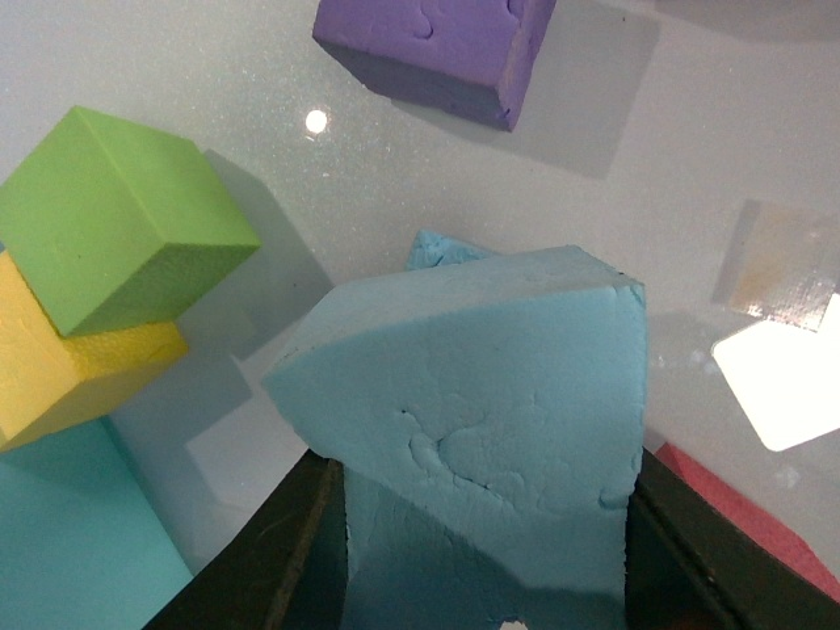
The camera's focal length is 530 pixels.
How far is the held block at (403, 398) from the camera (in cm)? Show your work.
Physical size: about 5.8 cm
Edges: (264, 381), (643, 430)
Size in pixels = sqrt((643 - 264)^2 + (430 - 381)^2) = 382 px
Distance = focal length * physical size / size in pixels = 530 * 5.8 / 382 = 8.0 cm
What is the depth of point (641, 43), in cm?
19.2
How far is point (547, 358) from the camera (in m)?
0.076
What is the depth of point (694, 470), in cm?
18.9
